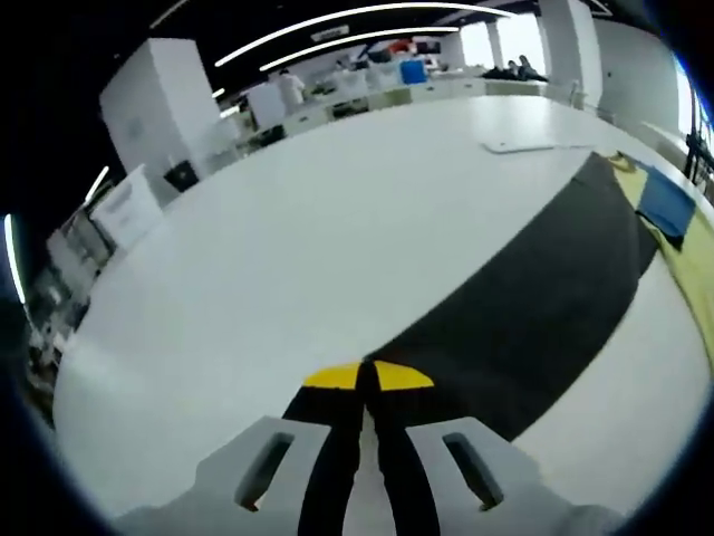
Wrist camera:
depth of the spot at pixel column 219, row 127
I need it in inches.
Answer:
The spot at pixel column 219, row 127 sits about 63.7 in away.
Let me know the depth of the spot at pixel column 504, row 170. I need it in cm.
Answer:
The camera is 24.0 cm from the spot at pixel column 504, row 170.
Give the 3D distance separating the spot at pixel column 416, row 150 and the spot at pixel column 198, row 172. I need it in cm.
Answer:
Estimated: 229.1 cm.
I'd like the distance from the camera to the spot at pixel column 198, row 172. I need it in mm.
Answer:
Depth: 1730 mm.
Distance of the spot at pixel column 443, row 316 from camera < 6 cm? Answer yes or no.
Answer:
No.
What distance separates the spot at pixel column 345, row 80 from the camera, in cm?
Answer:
The spot at pixel column 345, row 80 sits about 158.2 cm away.
